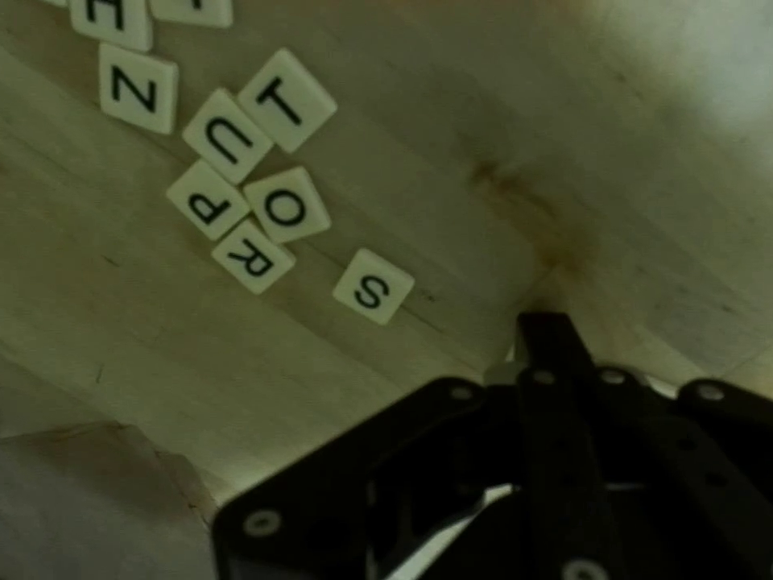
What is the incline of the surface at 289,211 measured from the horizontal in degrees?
2

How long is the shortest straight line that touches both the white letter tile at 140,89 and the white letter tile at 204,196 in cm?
1.0

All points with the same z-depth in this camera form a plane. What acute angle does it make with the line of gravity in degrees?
55

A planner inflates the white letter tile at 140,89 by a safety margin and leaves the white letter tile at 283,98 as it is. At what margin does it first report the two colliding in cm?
1.6

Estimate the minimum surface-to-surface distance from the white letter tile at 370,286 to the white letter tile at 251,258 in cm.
1.4

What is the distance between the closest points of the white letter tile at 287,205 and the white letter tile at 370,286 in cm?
1.1

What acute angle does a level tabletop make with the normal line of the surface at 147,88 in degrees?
88

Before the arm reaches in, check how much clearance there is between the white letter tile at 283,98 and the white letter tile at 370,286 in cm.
3.3

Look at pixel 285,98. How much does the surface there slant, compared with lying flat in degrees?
2

